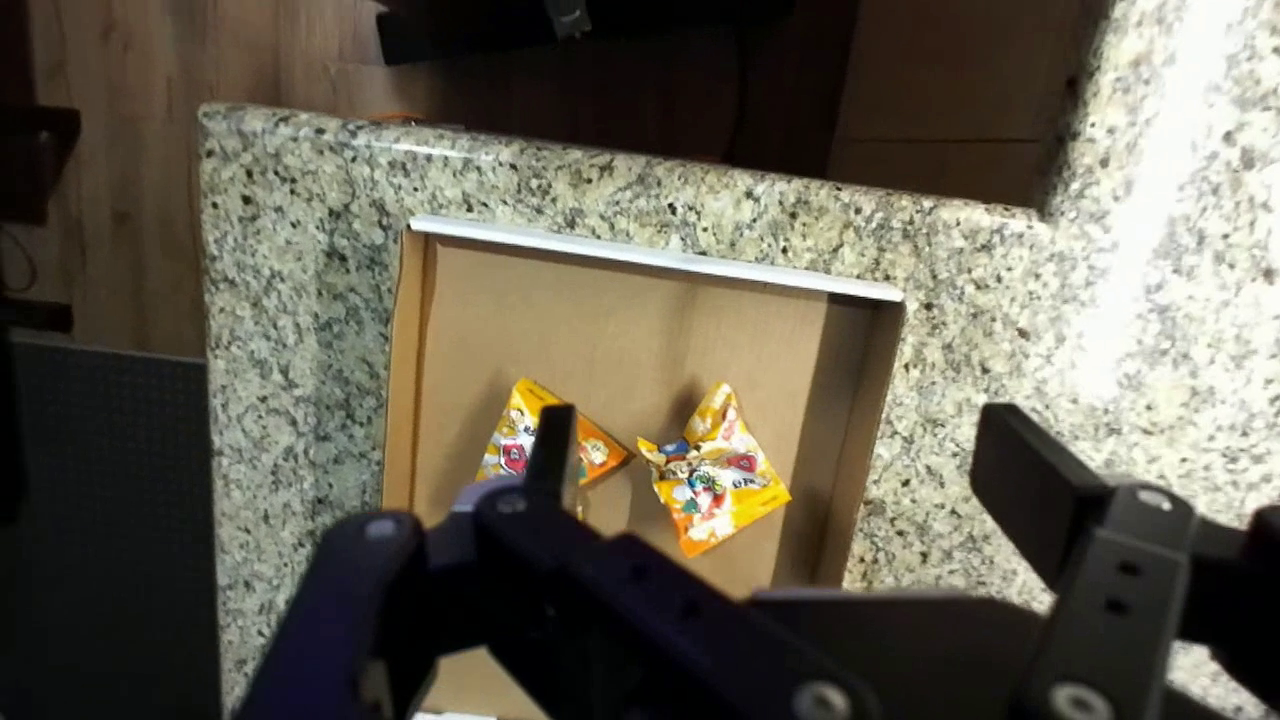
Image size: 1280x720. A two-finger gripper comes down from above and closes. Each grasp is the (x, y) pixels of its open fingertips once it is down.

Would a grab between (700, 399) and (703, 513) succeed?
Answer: No

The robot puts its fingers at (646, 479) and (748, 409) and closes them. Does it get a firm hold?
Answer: Yes

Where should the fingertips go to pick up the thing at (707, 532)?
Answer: [[648, 485], [758, 430]]

